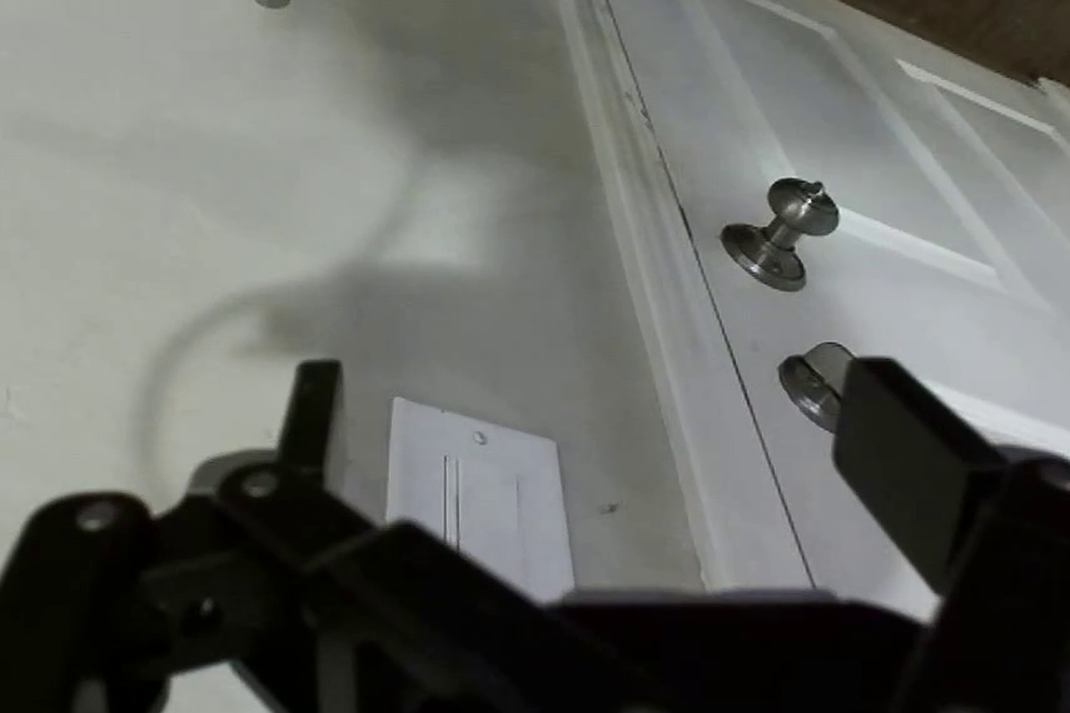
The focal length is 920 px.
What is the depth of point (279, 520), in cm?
10.8
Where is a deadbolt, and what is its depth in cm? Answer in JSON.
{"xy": [812, 370], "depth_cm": 56.2}
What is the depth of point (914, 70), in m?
1.339
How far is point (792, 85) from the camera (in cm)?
104.5
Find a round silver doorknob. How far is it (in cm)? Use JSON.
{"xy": [756, 245], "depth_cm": 66.0}
